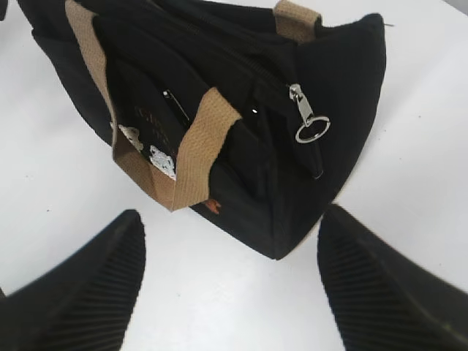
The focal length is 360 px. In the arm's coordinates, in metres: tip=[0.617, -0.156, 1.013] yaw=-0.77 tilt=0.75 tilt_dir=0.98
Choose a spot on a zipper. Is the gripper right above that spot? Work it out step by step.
Zipper: pixel (307, 119)
Where the gripper would land: (267, 263)
Error right in the image ~ 0.036 m
Error up in the image ~ 0.084 m
Image right, in the arm's axes = (cos(yaw), sin(yaw)) = (cos(-0.77), sin(-0.77)) = (0.718, -0.696)
Image up, in the arm's axes = (-sin(yaw), cos(yaw)) = (0.696, 0.718)
Move = error right * image right + error up * image up = 0.036 * (0.718, -0.696) + 0.084 * (0.696, 0.718) = (0.084, 0.035) m
Goal = tip + move = (0.617, -0.156) + (0.084, 0.035) = (0.701, -0.121) m
Length of the move = sqrt(0.084**2 + 0.035**2) = 0.091 m
Lined up (within 0.02 m)? 0.091 >= 0.02, so no
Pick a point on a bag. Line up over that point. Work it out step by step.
Bag: pixel (351, 81)
Where the gripper would land: (267, 263)
Error right in the image ~ 0.063 m
Error up in the image ~ 0.103 m
Image right, in the arm's axes = (cos(yaw), sin(yaw)) = (cos(-0.77), sin(-0.77)) = (0.718, -0.696)
Image up, in the arm's axes = (-sin(yaw), cos(yaw)) = (0.696, 0.718)
Move = error right * image right + error up * image up = 0.063 * (0.718, -0.696) + 0.103 * (0.696, 0.718) = (0.117, 0.030) m
Goal = tip + move = (0.617, -0.156) + (0.117, 0.030) = (0.734, -0.126) m
Length of the move = sqrt(0.117**2 + 0.030**2) = 0.121 m
Lined up already (within 0.02 m)? 0.121 >= 0.02, so no
